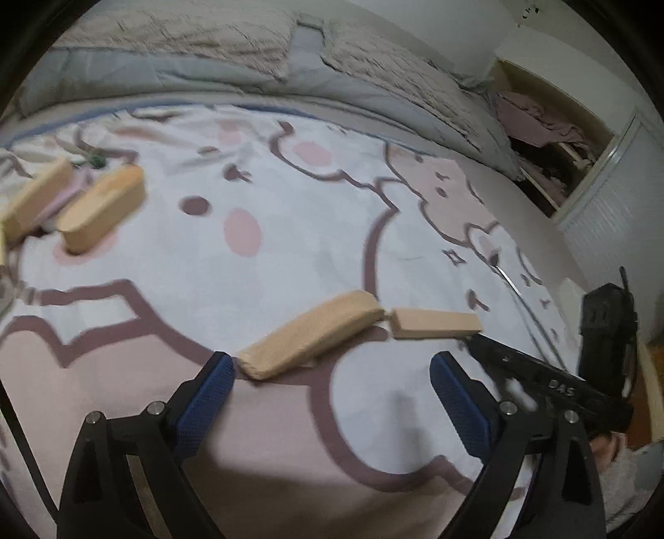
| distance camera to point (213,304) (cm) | 13.5 |
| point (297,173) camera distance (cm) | 24.6 |
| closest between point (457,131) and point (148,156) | point (148,156) |
